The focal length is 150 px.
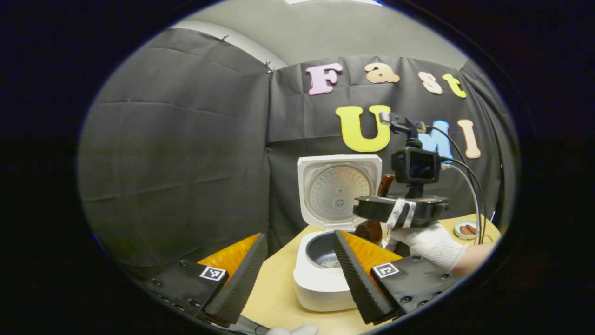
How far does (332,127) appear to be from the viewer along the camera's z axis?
3.075 ft

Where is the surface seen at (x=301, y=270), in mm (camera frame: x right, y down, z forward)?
(10, 289, 294)

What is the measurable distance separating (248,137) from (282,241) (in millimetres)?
957

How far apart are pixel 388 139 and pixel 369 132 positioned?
13.0 centimetres

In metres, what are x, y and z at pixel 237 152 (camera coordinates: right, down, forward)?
(-0.367, -0.118, 0.849)

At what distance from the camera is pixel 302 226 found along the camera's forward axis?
102.3 centimetres

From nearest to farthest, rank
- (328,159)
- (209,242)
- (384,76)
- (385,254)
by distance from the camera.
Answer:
(385,254) → (328,159) → (209,242) → (384,76)

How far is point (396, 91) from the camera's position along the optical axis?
0.729 metres

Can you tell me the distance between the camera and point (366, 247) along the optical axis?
0.326 ft

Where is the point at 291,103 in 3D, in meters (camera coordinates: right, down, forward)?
(-0.049, -0.578, 1.056)

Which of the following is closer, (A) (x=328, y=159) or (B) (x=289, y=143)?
(A) (x=328, y=159)

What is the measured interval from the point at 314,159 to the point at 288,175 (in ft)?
2.072

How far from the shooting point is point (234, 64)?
0.768m

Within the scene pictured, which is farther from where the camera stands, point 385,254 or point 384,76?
point 384,76

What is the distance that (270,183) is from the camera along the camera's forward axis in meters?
1.096

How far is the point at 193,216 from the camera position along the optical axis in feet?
1.834

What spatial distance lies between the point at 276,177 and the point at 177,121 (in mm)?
781

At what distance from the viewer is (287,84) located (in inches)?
42.70

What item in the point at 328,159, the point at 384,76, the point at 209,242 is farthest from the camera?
the point at 384,76

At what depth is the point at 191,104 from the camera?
556 mm

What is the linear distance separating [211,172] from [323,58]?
139.0cm

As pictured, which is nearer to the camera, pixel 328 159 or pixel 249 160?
pixel 328 159

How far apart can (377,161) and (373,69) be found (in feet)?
3.307
